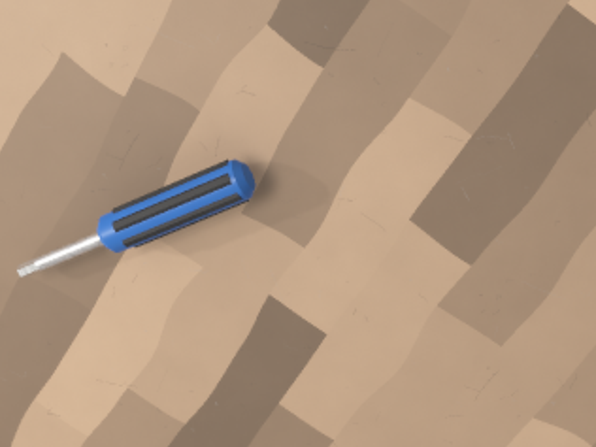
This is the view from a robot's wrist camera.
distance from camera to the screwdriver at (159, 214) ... 34.9 centimeters
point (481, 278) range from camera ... 35.2 centimeters
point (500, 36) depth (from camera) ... 32.1 centimeters
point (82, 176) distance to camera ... 37.0 centimeters
